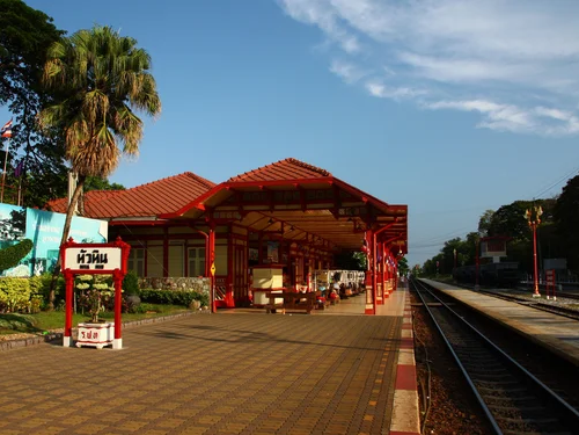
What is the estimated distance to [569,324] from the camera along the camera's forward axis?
16.4 metres

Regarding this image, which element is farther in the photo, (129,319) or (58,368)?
(129,319)

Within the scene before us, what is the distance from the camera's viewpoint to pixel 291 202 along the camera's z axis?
1839 centimetres

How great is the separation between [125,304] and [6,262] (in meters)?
3.78

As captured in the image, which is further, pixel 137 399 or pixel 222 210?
pixel 222 210

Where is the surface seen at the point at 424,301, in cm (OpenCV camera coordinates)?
(891, 551, 3564)

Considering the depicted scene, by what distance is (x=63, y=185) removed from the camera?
21973 millimetres

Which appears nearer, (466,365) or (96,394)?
(96,394)

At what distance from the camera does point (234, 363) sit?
344 inches

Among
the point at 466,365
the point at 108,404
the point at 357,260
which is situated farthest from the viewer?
the point at 357,260

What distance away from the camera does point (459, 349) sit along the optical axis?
549 inches

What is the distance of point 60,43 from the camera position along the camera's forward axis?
15.5 meters

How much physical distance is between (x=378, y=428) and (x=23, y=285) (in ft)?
39.2

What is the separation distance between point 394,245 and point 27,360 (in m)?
34.2

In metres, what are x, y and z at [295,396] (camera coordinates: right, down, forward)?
(0.08, 2.14, 6.49)

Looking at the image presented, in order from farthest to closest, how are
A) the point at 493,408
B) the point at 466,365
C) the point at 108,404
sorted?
the point at 466,365 → the point at 493,408 → the point at 108,404

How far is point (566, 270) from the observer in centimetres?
6718

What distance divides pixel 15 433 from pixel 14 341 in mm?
5590

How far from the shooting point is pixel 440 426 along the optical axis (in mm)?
6437

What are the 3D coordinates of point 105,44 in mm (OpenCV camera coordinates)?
(-5269, -4953, 15512)

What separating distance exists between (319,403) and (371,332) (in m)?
7.27

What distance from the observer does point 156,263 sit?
2239 cm

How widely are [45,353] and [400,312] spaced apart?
13104 mm
